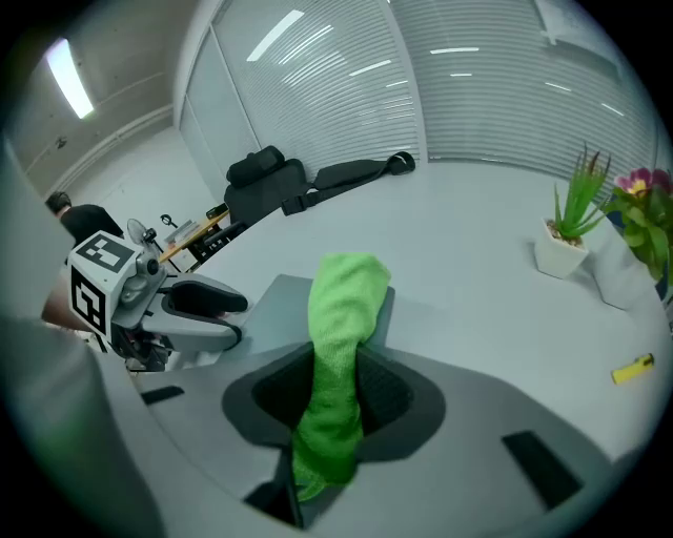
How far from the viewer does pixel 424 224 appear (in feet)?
0.719

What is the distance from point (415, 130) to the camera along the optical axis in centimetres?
46.9

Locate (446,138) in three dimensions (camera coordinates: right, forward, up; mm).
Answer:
(422, 430, 485)

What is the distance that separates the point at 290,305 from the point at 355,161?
61.9 centimetres

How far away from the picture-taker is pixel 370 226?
26.1cm

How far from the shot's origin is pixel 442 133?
16.86 inches

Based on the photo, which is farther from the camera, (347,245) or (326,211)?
(326,211)

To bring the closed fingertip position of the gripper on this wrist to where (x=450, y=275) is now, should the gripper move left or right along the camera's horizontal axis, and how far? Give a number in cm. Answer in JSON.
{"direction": "right", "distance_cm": 12.5}

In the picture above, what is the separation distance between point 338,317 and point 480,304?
0.414ft

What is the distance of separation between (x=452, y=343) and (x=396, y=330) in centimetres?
4.5

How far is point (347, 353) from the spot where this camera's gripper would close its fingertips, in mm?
20

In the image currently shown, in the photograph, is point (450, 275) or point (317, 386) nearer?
point (317, 386)

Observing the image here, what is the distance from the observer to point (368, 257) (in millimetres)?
115

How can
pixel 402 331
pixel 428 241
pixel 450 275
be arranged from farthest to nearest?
pixel 428 241
pixel 450 275
pixel 402 331

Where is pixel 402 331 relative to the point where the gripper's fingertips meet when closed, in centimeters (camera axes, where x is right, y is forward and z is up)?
(6.2, 1.3, -0.1)

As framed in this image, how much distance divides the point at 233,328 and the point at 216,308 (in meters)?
0.067

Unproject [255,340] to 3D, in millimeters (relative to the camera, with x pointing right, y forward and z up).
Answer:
(-80, 140, -75)

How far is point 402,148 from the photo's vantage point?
0.549 meters

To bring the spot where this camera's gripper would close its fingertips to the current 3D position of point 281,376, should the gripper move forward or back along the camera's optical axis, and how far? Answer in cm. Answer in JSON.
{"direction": "back", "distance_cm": 4.5}

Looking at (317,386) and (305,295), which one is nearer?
(317,386)

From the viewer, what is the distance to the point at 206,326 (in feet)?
0.394

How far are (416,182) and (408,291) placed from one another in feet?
1.202

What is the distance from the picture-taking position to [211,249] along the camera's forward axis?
1109 mm

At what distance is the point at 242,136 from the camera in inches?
37.95

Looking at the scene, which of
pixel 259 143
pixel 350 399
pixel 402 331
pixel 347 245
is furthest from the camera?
pixel 259 143

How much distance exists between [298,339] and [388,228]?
0.662 feet

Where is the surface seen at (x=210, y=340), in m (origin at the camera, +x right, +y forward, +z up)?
(-0.117, 0.118, -0.071)
